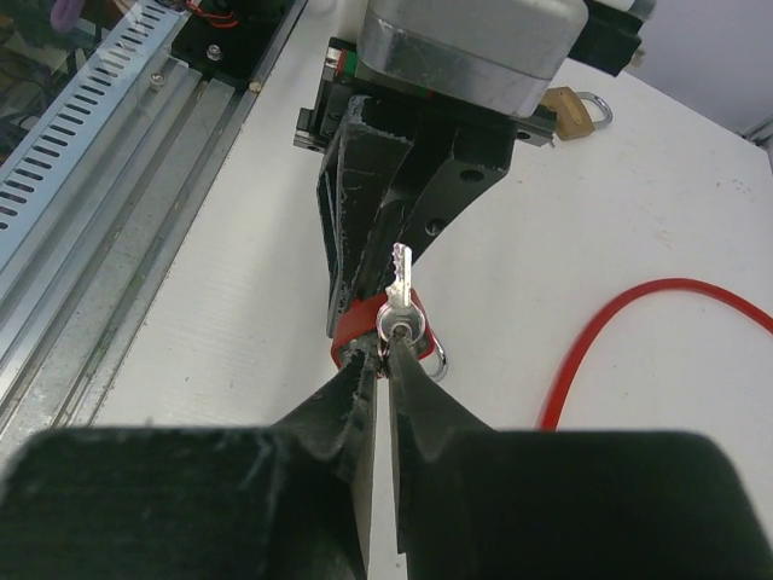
How far the fingers are from the small key at <399, 313>?
=> 1.3 centimeters.
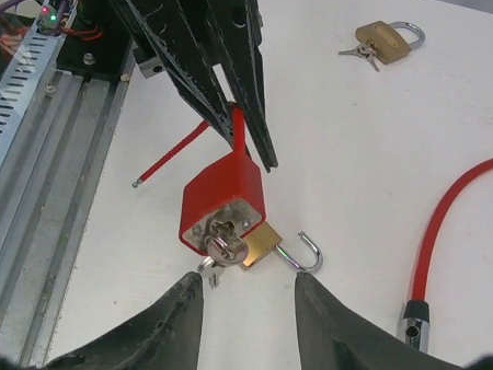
How far the fingers are from the red lock?
=> 3.3 centimeters.
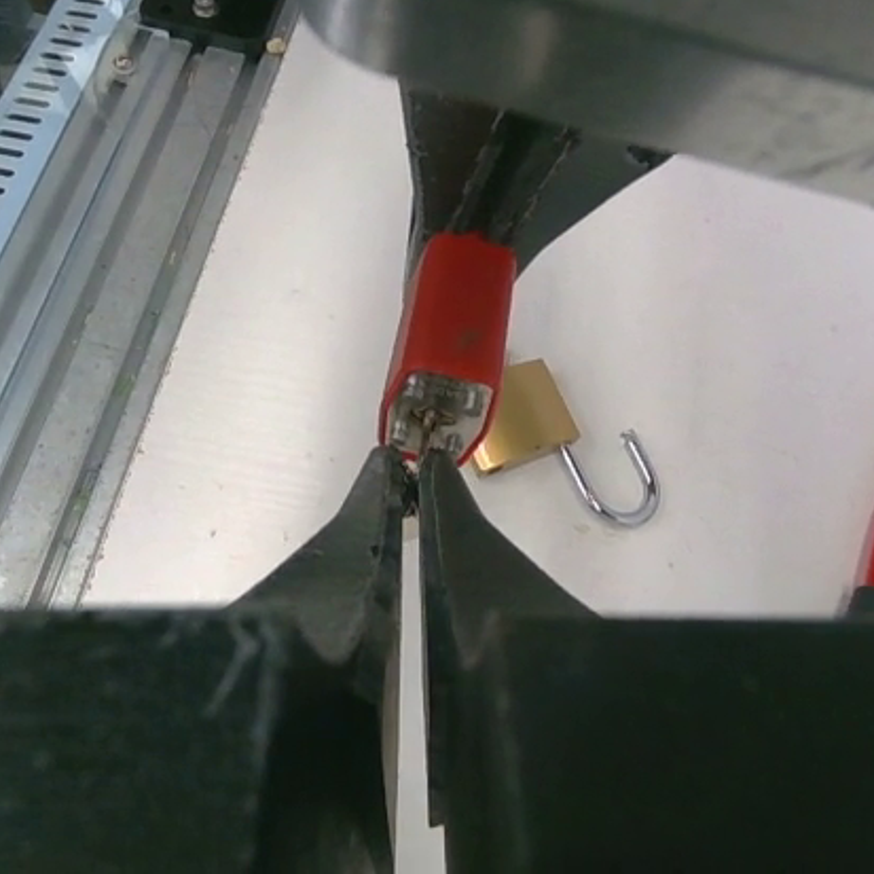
How far the fingers are from the small brass padlock at <534, 424>?
=> 20.7 centimeters.
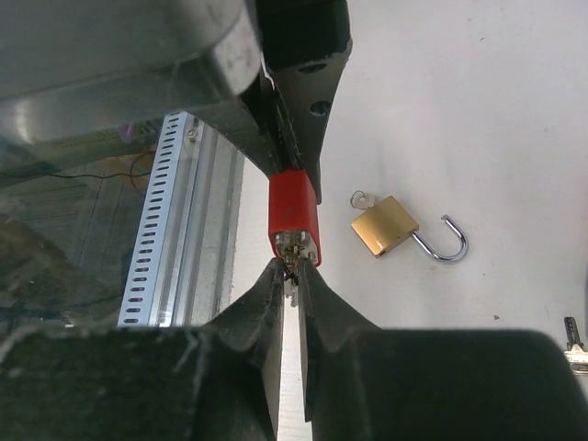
How far the fingers are from the small brass padlock at <387, 224>?
=> 19.2 centimeters.
